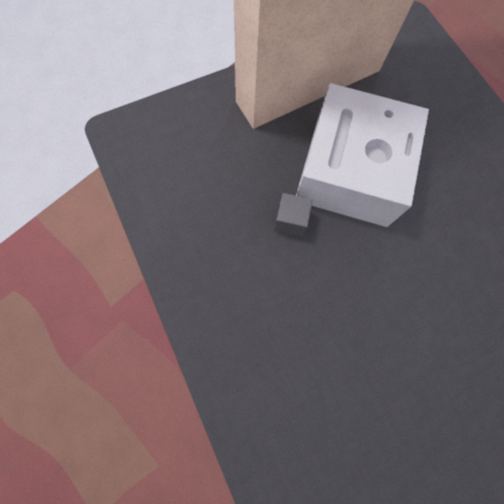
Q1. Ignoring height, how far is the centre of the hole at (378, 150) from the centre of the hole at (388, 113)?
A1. About 3.7 cm

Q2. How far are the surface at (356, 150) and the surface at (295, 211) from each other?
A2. About 6.8 cm

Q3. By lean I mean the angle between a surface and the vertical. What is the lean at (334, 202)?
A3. About 0 deg

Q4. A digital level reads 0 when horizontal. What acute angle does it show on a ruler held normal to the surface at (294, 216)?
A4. About 90 deg

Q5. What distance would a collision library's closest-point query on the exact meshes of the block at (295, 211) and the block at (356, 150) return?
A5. About 0.6 cm

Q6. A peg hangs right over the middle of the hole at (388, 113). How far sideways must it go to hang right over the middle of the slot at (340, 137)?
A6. About 4.8 cm

